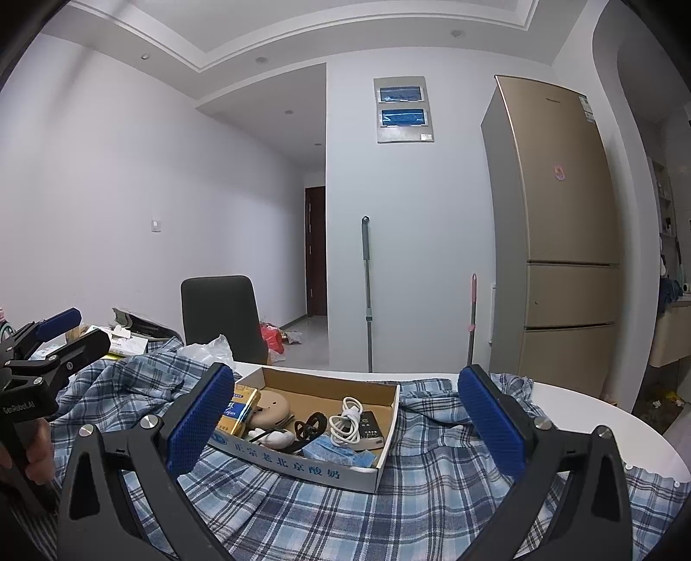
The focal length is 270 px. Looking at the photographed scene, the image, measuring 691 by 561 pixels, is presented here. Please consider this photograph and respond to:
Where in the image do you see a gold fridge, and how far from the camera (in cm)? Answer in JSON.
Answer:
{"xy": [557, 241], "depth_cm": 75.8}

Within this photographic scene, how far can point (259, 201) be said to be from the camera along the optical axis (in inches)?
117.97

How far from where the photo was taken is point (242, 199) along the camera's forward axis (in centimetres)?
266.2

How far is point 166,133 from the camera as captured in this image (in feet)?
4.902

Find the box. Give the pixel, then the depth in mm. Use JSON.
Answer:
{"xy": [297, 461], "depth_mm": 223}

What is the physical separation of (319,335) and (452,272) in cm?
239.2

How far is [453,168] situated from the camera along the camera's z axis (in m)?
1.287

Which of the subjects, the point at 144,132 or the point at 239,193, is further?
the point at 239,193

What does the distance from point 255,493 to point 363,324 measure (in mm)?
1312

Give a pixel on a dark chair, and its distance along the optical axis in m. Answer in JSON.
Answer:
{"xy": [220, 315], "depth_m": 1.108}

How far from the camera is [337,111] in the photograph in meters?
1.416

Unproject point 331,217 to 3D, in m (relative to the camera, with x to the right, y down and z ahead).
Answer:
(-0.076, -0.409, 1.497)

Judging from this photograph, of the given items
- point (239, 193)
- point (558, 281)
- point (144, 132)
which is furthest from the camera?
point (239, 193)

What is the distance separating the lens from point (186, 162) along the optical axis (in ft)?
5.873

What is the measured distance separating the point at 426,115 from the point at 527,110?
2.284 feet

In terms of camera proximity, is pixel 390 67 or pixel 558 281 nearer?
pixel 558 281

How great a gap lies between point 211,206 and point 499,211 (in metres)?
2.308

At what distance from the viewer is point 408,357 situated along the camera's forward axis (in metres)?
1.443

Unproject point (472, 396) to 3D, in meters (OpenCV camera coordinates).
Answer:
(0.054, 0.046, 0.095)

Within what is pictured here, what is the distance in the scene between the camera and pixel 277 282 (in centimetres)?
348.1
